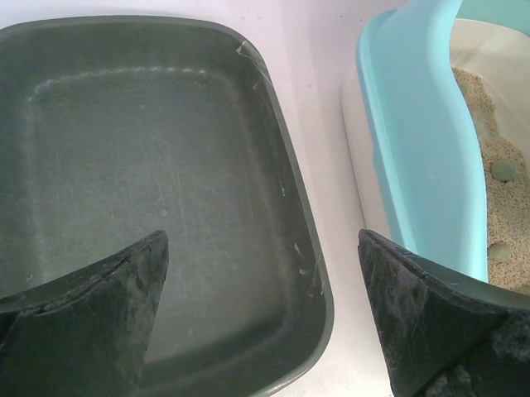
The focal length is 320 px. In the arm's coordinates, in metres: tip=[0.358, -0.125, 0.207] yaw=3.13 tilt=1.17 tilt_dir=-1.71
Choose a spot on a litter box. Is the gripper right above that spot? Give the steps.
Litter box: at (415, 148)
Spot straight below the gripper: (210, 267)
Offset right in the picture ≈ 0.164 m
Offset up in the picture ≈ 0.100 m
Picture right, in the arm's axes = (cos(yaw), sin(yaw)) = (cos(3.13), sin(3.13)) = (-1.000, 0.012)
Picture up, in the arm's axes = (-sin(yaw), cos(yaw)) = (-0.012, -1.000)
Move = offset right × picture right + offset up × picture up = 0.164 × (-1.000, 0.012) + 0.100 × (-0.012, -1.000) = (-0.165, -0.098) m
Target = tip + move = (0.358, -0.125) + (-0.165, -0.098) = (0.193, -0.223) m
Length of the move = √((-0.165)² + (-0.098)²) = 0.192 m
Lined up (within 0.02 m)? 0.192 ≥ 0.02, so no
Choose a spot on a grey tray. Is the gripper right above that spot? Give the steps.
Grey tray: at (142, 124)
Spot straight below the gripper: (210, 267)
Offset right in the picture ≈ -0.079 m
Offset up in the picture ≈ 0.146 m
Picture right, in the arm's axes = (cos(yaw), sin(yaw)) = (cos(3.13), sin(3.13)) = (-1.000, 0.012)
Picture up, in the arm's axes = (-sin(yaw), cos(yaw)) = (-0.012, -1.000)
Move = offset right × picture right + offset up × picture up = -0.079 × (-1.000, 0.012) + 0.146 × (-0.012, -1.000) = (0.077, -0.147) m
Target = tip + move = (0.358, -0.125) + (0.077, -0.147) = (0.435, -0.272) m
Length of the move = √(0.077² + (-0.147)²) = 0.166 m
Lined up (within 0.02 m)? 0.166 ≥ 0.02, so no
